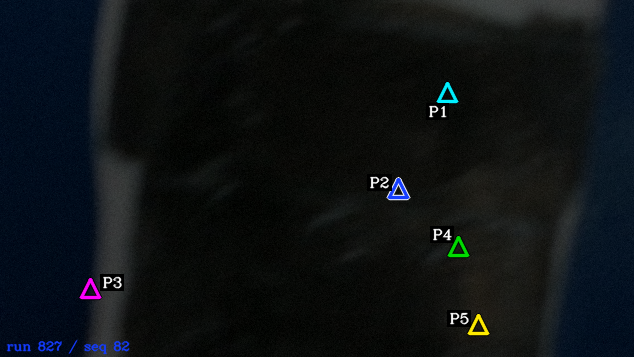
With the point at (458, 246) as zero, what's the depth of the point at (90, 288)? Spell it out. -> Four centimetres.
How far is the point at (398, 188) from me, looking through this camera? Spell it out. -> Nine centimetres.
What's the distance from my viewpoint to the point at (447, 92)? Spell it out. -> Nine centimetres.
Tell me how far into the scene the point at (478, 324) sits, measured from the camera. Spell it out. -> Nine centimetres.
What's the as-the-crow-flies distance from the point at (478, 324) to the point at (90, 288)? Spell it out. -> Six centimetres.
